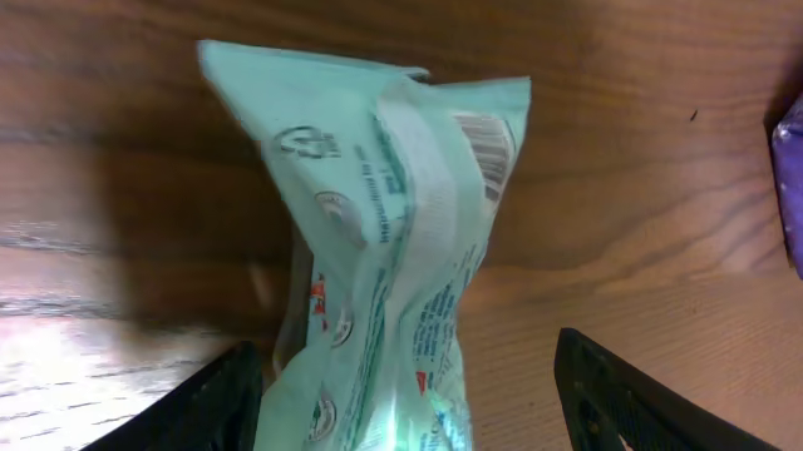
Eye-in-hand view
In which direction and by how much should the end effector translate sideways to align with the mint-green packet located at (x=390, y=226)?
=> left 0.1 cm
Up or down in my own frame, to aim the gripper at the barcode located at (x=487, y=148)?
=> up
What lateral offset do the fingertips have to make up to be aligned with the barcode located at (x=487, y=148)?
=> right 2.1 cm
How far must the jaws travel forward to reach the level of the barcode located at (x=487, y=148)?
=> 2.5 cm
